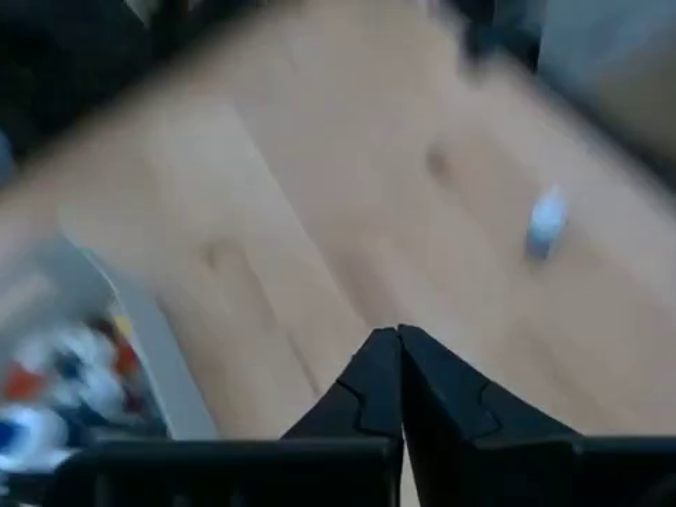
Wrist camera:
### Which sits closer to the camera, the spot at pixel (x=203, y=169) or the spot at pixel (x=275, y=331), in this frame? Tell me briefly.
That would be the spot at pixel (x=275, y=331).

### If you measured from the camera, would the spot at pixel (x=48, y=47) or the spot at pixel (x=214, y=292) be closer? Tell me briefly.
Pretty sure it's the spot at pixel (x=214, y=292).

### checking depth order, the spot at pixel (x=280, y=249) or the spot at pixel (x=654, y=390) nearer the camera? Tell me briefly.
Looks like the spot at pixel (x=654, y=390).

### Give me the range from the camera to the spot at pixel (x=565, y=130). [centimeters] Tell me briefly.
Maybe 27.9 centimeters.

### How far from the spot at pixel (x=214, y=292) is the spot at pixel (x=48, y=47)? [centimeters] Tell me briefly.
My estimate is 28.7 centimeters.

